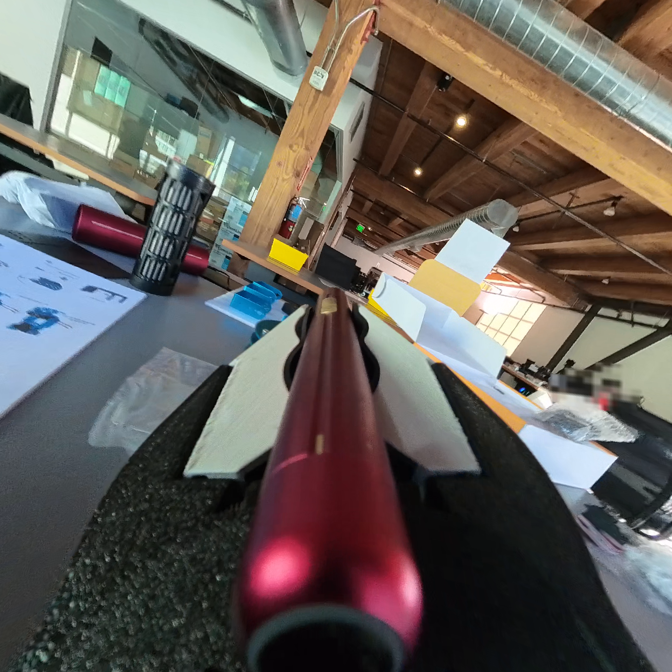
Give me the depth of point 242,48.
About 349.4 centimetres from the camera.
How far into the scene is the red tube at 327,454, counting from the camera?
Close to 4.9 centimetres.
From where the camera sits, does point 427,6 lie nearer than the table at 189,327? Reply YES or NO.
NO
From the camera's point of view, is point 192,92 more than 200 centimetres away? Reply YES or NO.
YES
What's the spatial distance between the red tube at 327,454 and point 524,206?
Best guess: 612.4 centimetres.
